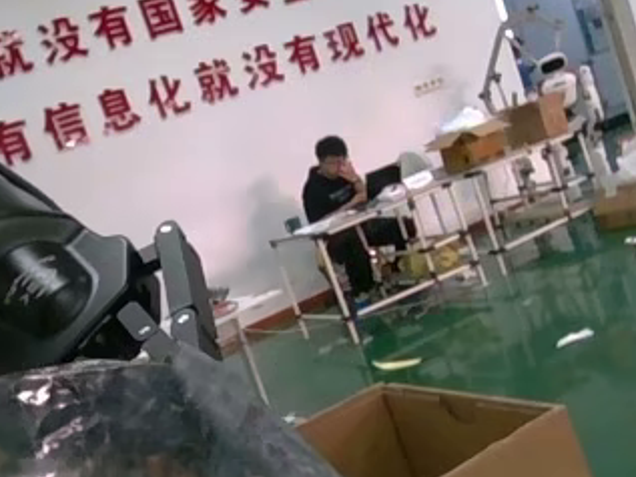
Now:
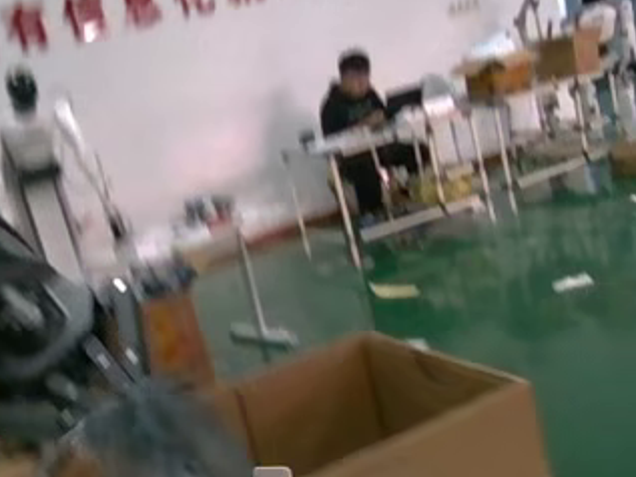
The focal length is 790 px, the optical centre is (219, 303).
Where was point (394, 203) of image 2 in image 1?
[385, 278]
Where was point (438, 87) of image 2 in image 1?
[415, 163]
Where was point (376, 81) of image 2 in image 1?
[354, 164]
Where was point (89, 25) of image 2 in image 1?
[70, 136]
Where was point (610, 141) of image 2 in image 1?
[589, 198]
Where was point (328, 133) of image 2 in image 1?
[313, 218]
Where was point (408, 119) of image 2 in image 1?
[390, 196]
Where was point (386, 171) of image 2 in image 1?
[373, 248]
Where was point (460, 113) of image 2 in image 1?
[440, 185]
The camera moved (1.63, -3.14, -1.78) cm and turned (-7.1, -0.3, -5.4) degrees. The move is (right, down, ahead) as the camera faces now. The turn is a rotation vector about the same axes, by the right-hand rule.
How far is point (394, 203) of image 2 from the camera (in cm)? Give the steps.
Match in image 1: (385, 278)
Lens distortion: small
With the camera's turn undone = (385, 278) rotated by (7.1, 0.3, 5.4) degrees = (397, 195)
Disparity in y = 195 - 203 = -8 px, too small to triangulate
Depth by eye ≈ 491.9 cm
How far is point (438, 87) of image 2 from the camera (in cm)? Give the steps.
Match in image 1: (415, 163)
Lens distortion: small
With the camera's turn undone = (415, 163) rotated by (7.1, 0.3, 5.4) degrees = (443, 79)
Disparity in y = 79 - 87 = -8 px, too small to triangulate
Depth by eye ≈ 468.6 cm
